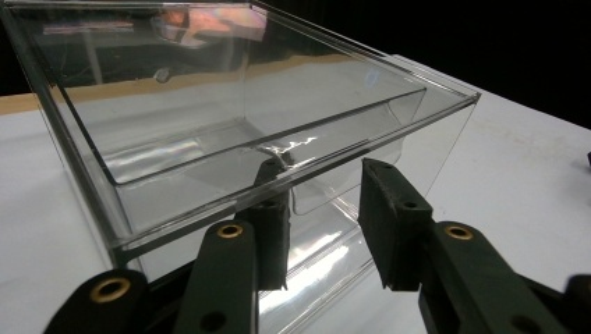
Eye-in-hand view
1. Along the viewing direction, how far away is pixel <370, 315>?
16.8 centimetres
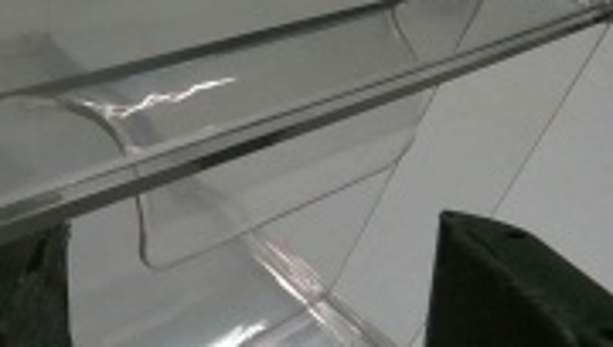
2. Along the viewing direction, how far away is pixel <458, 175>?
18.4 centimetres
